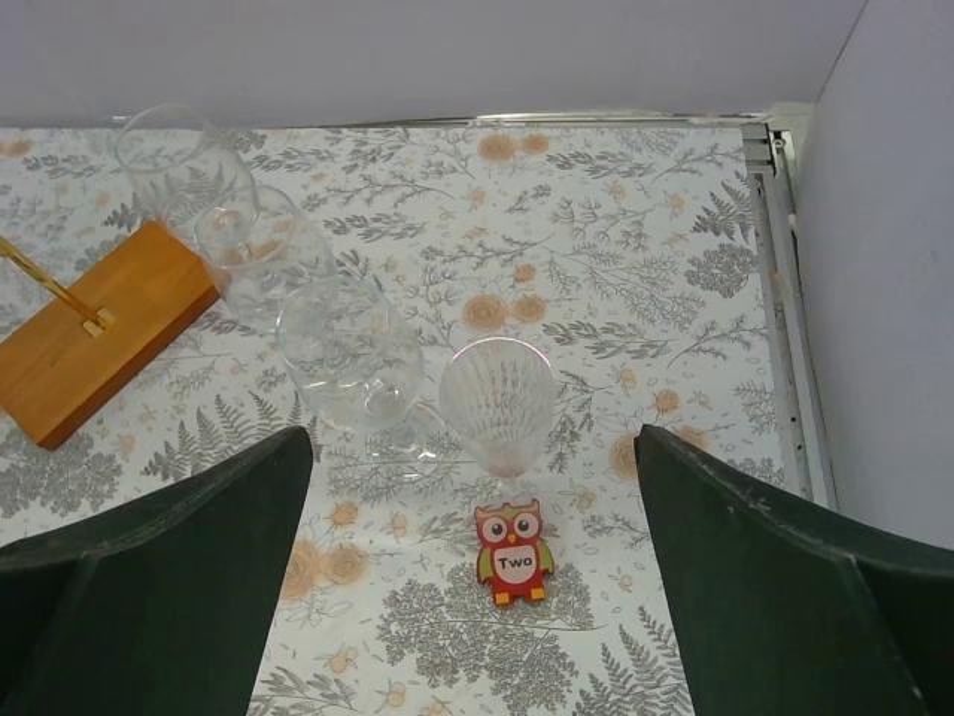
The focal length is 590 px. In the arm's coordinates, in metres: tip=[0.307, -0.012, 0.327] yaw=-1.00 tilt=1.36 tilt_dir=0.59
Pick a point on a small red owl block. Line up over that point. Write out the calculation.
Small red owl block: at (515, 560)
Spot straight below the gripper: (516, 587)
Gap right in the image: about -0.001 m
Gap up in the image: about 0.019 m
Image right, in the arm's axes = (cos(yaw), sin(yaw)) = (cos(-1.00), sin(-1.00)) = (0.540, -0.841)
Image up, in the arm's axes = (-sin(yaw), cos(yaw)) = (0.841, 0.540)
Move = gap right * image right + gap up * image up = -0.001 * (0.540, -0.841) + 0.019 * (0.841, 0.540) = (0.015, 0.011) m
Goal = tip + move = (0.307, -0.012) + (0.015, 0.011) = (0.322, -0.001) m
Length of the move = sqrt(0.015^2 + 0.011^2) = 0.019 m
Lined up before the move (within 0.02 m)? 0.019 < 0.02, so yes
